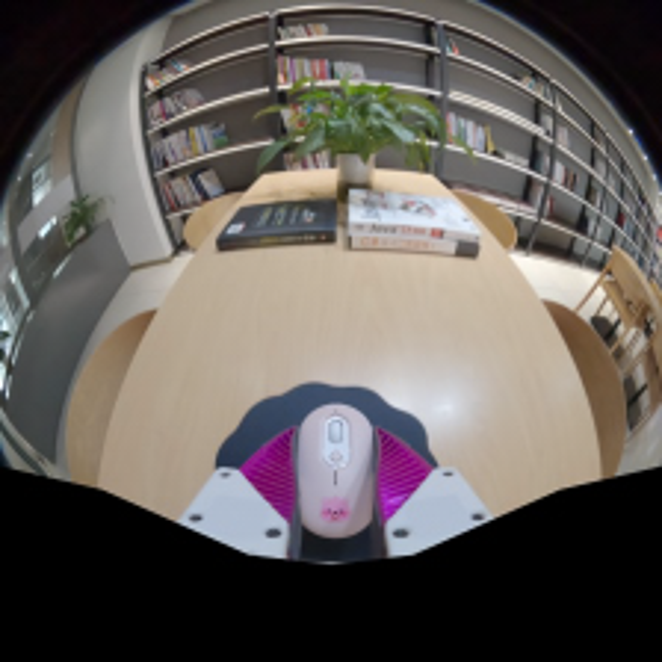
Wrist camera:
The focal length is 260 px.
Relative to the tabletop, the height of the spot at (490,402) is 0.000m.
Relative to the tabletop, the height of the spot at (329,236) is 0.016m.
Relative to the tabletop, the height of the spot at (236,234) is 0.030m.
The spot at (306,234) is 0.023m above the tabletop.
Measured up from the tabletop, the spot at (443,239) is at 0.031m.
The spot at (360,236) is 0.027m above the tabletop.
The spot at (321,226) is 0.031m above the tabletop.
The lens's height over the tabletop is 0.255m.
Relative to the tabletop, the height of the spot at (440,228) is 0.050m.
